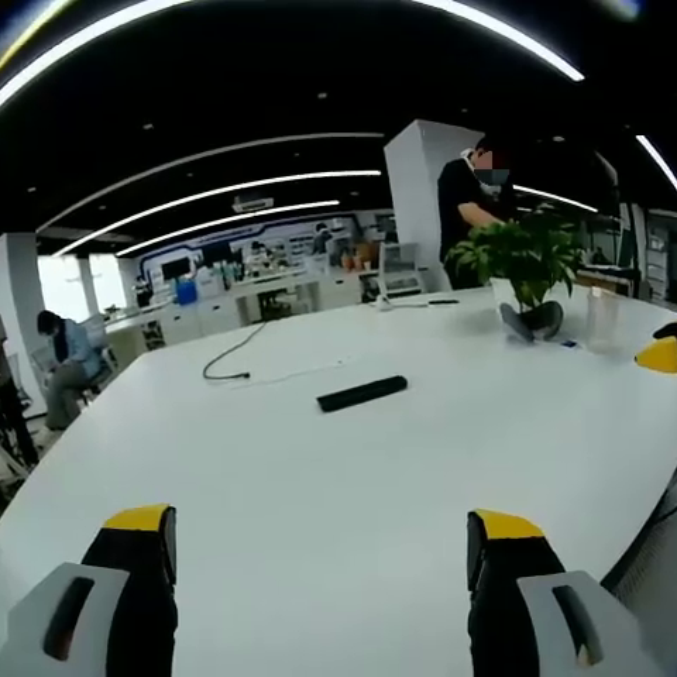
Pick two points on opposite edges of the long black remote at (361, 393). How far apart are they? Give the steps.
Physical size ≈ 14.8 cm
Endpoints: (320, 405), (406, 381)
Size in pixels = √((406 - 320)² + (405 - 381)²) = 89 px
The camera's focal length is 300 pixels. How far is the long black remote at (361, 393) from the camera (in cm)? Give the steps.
Depth = focal length · physical size / size in pixels = 300 · 14.8 / 89 = 49.9 cm
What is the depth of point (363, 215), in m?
5.031
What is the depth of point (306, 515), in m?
0.268
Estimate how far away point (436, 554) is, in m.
0.198
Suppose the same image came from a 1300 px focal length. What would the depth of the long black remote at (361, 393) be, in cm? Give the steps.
Depth = focal length · physical size / size in pixels = 1300 · 14.8 / 89 = 216.2 cm
